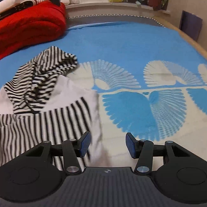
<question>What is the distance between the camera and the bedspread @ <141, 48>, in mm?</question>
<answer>501 millimetres</answer>
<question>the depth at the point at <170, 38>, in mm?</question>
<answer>593 millimetres</answer>
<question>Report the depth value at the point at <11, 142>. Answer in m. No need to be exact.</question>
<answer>0.23 metres</answer>
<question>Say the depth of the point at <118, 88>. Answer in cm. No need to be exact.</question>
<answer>35 centimetres</answer>
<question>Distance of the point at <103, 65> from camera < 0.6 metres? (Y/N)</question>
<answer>Y</answer>
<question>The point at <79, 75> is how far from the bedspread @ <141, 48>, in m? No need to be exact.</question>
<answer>0.33 metres</answer>
